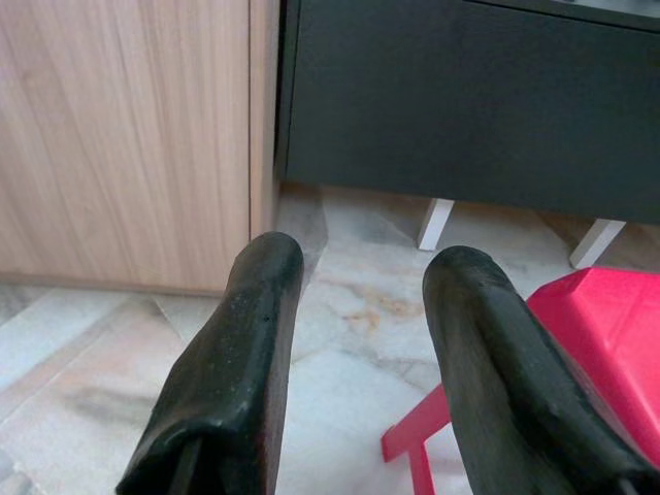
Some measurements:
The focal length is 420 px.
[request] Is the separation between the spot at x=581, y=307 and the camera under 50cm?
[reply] yes
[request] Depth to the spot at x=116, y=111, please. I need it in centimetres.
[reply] 49.5
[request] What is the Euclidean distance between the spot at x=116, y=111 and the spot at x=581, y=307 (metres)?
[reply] 0.526
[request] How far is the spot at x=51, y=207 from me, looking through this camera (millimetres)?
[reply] 598
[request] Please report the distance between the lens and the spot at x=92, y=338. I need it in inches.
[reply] 28.6
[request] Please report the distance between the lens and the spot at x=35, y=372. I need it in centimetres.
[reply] 67.1
